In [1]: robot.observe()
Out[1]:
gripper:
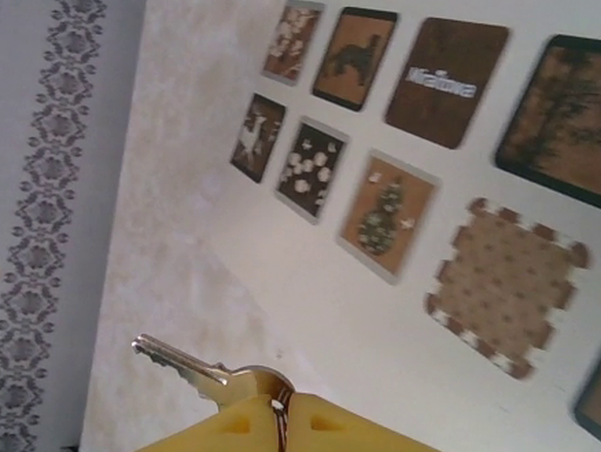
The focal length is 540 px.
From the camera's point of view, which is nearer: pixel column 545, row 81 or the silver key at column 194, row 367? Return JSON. {"answer": "silver key at column 194, row 367"}
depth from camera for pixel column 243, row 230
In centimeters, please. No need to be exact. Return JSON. {"answer_cm": 26}
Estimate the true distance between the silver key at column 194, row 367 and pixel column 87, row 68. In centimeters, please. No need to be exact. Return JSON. {"answer_cm": 74}
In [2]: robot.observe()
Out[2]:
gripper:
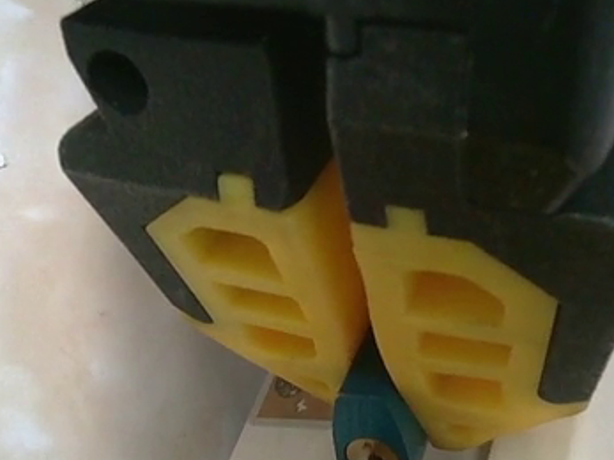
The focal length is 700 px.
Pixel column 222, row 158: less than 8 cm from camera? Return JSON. {"answer": true}
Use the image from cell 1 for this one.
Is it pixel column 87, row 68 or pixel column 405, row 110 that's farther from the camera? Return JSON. {"answer": "pixel column 87, row 68"}
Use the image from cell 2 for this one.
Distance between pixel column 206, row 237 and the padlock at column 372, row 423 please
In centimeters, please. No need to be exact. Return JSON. {"answer_cm": 4}
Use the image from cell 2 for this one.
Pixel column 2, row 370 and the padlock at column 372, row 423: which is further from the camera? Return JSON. {"answer": "pixel column 2, row 370"}
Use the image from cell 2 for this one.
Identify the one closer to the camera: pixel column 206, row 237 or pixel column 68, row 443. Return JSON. {"answer": "pixel column 206, row 237"}
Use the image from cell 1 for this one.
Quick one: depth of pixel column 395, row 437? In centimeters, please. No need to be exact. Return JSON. {"answer_cm": 8}
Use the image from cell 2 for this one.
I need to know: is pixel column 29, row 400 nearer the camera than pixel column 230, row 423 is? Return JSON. {"answer": true}
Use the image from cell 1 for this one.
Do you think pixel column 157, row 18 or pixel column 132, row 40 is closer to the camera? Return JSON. {"answer": "pixel column 157, row 18"}
